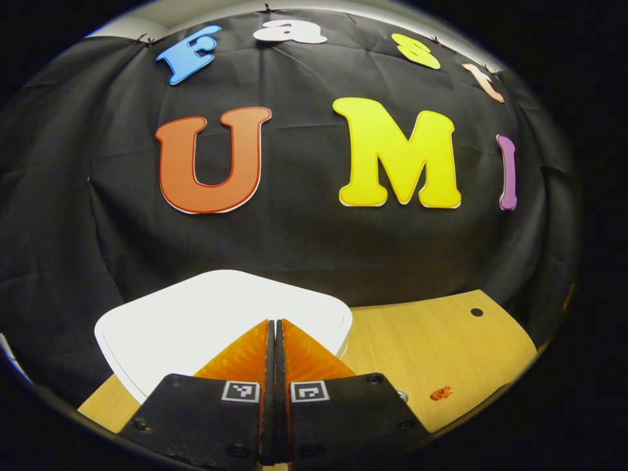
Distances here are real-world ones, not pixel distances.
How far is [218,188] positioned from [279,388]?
44.6 centimetres

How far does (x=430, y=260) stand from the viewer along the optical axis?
49.1cm

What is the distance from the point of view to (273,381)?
0.069m

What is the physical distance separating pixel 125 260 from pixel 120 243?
0.062m

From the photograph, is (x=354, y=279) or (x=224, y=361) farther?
(x=354, y=279)

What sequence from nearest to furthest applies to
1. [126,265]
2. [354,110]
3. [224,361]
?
1. [224,361]
2. [354,110]
3. [126,265]

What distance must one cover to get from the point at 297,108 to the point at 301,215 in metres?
0.283

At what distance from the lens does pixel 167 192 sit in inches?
15.85

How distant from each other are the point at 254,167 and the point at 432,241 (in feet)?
1.523

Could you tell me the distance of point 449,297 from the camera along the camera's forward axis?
561 mm

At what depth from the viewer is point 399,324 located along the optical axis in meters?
0.478

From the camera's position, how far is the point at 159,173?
0.390 meters

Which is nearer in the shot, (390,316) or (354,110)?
(354,110)

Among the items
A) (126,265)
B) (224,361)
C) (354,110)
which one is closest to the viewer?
(224,361)

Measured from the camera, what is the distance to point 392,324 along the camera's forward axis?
48.3 centimetres

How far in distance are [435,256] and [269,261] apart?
1.397ft

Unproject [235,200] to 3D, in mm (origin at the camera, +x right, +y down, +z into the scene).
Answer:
(-169, -88, 425)

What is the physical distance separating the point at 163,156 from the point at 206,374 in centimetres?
53.9

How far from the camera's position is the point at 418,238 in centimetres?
46.4

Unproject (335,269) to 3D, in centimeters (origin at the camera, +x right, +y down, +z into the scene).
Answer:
(5.1, 8.9, 48.4)

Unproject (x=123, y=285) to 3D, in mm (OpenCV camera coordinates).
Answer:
(-579, 179, 430)

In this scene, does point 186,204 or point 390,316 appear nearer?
point 186,204

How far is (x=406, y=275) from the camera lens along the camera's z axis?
19.97 inches
